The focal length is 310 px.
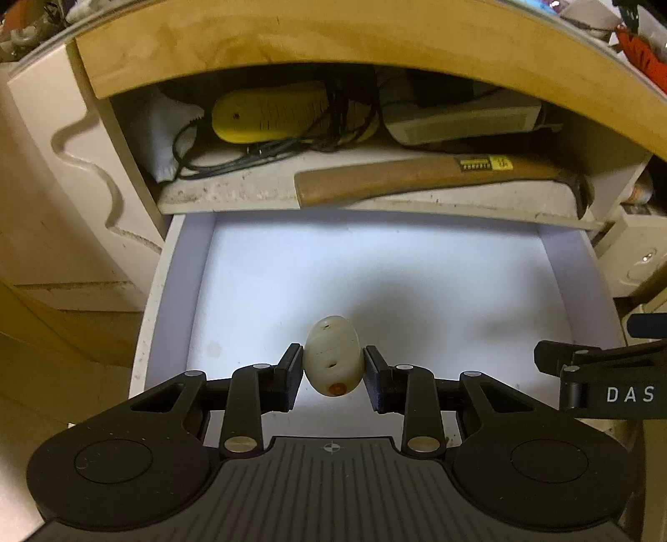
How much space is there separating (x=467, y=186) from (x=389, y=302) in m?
0.129

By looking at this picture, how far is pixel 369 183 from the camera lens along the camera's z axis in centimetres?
21.8

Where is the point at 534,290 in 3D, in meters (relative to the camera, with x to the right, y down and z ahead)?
(0.227, 0.011, 0.294)

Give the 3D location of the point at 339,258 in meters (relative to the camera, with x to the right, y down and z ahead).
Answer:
(0.008, -0.022, 0.309)

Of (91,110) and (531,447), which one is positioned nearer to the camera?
(531,447)

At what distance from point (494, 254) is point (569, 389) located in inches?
10.18

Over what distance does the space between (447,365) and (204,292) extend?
0.237m

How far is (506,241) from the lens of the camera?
0.327m

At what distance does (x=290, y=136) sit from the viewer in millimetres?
237

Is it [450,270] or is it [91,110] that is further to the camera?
[450,270]

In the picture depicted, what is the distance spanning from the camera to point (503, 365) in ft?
0.831

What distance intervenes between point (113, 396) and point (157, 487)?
40.0cm

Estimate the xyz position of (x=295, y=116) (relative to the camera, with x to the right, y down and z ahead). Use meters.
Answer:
(-0.029, -0.134, 0.228)

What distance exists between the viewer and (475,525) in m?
0.036

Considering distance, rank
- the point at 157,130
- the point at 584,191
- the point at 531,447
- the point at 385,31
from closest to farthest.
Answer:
1. the point at 531,447
2. the point at 385,31
3. the point at 157,130
4. the point at 584,191

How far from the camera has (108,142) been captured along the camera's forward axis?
153 millimetres

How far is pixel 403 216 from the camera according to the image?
0.339 meters

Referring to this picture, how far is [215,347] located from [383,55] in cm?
25.4

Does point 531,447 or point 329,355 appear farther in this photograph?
point 329,355

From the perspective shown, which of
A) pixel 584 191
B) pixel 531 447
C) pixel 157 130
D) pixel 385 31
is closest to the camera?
pixel 531 447

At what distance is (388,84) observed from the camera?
0.777ft

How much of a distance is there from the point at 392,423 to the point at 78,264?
0.392 meters

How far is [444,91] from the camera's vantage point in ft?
0.737
